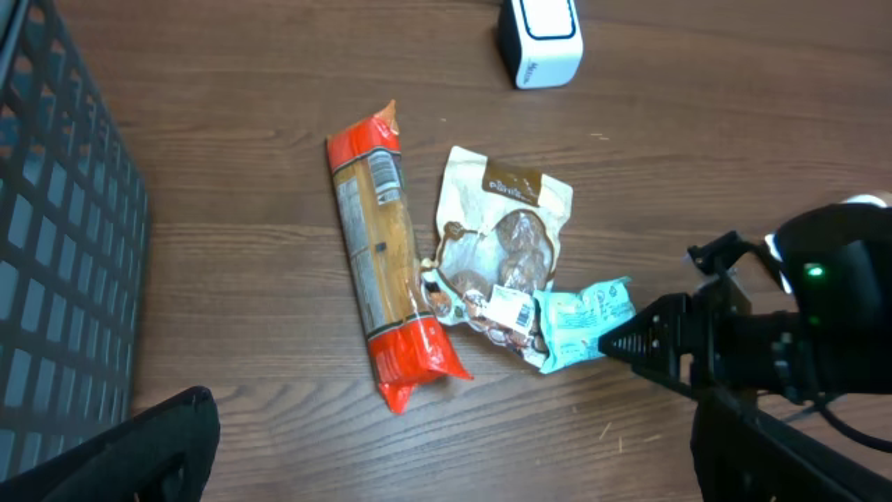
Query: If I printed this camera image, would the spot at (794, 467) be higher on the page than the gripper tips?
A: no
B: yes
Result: A: no
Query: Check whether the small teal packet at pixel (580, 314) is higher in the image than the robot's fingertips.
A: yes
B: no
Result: A: yes
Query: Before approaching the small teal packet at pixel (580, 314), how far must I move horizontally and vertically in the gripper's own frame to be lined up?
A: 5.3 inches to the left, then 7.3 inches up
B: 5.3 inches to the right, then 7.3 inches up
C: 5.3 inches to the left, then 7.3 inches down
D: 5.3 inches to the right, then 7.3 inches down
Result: D: 5.3 inches to the right, then 7.3 inches down
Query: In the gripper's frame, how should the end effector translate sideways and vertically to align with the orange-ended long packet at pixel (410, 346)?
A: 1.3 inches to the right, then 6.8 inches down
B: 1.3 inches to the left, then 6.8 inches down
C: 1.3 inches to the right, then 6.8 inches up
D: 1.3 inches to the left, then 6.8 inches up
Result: B: 1.3 inches to the left, then 6.8 inches down
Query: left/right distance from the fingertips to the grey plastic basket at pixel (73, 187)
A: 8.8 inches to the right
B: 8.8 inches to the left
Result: B: 8.8 inches to the left
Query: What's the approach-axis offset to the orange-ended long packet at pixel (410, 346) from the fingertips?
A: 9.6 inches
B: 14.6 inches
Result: A: 9.6 inches
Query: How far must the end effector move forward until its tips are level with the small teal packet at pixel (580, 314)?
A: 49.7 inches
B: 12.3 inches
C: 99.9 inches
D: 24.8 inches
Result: B: 12.3 inches
